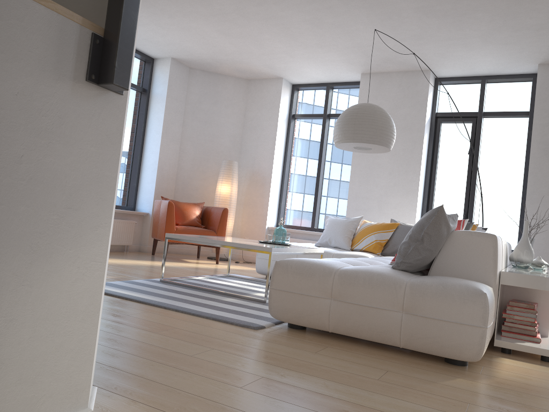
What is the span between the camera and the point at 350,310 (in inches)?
106

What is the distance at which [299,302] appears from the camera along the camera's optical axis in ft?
9.28

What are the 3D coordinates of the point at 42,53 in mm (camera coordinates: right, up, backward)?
(-506, 332, -1034)

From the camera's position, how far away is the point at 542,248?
5.75m

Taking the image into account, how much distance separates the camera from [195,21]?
19.2 ft

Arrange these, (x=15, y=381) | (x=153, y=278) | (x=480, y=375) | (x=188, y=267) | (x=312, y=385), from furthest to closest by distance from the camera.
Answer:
(x=188, y=267), (x=153, y=278), (x=480, y=375), (x=312, y=385), (x=15, y=381)

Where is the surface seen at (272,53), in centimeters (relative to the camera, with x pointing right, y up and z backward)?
(-3, 212, -664)

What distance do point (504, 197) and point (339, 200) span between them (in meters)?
2.36

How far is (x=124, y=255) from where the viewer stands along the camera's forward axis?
634 cm

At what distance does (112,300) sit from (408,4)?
3966 millimetres

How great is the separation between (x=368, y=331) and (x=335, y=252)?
2.47 m

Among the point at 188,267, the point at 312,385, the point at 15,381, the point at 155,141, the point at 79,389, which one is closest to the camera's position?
the point at 15,381

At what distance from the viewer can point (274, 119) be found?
25.1 feet

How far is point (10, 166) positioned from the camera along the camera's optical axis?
99 cm

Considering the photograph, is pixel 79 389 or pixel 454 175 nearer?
pixel 79 389

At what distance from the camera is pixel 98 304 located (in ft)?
4.03

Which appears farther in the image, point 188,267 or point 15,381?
point 188,267

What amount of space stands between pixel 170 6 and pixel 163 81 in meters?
1.94

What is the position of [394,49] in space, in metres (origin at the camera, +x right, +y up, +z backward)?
(1.52, 1.97, -5.99)

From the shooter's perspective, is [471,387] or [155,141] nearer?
[471,387]

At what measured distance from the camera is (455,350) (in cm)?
242

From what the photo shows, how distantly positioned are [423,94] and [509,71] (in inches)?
43.5

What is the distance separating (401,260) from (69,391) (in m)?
2.13
